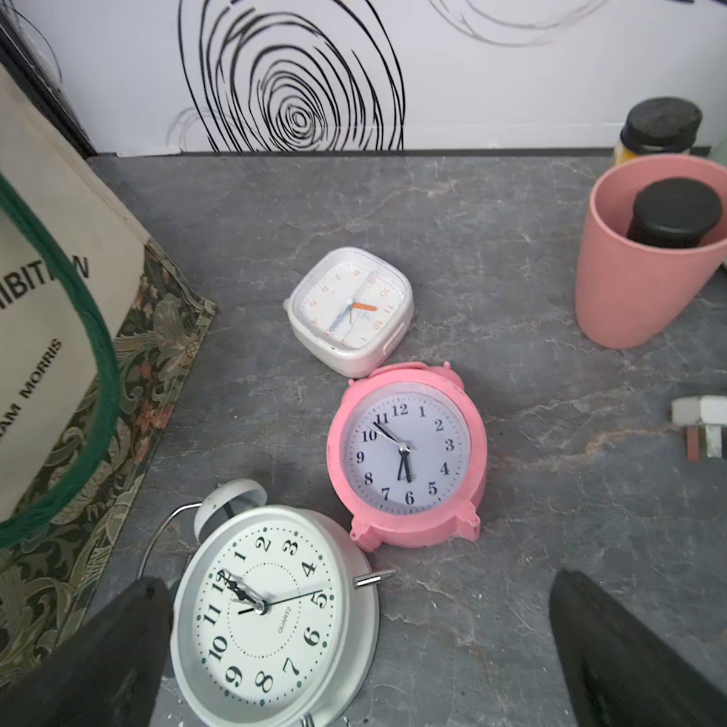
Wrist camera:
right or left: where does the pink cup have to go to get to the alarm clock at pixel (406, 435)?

Left

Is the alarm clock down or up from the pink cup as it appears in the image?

Down

